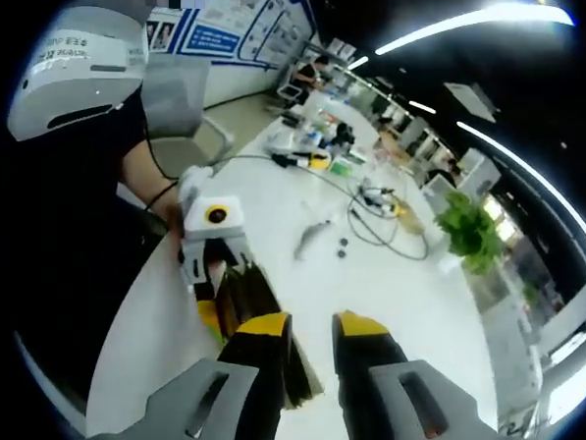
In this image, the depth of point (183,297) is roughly 26 cm.
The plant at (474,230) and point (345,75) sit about 586 cm from each other.
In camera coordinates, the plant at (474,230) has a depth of 52 cm.
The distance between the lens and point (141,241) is 41 cm.
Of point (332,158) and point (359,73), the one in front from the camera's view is point (332,158).
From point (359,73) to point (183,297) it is 640 cm.
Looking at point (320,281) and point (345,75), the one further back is point (345,75).
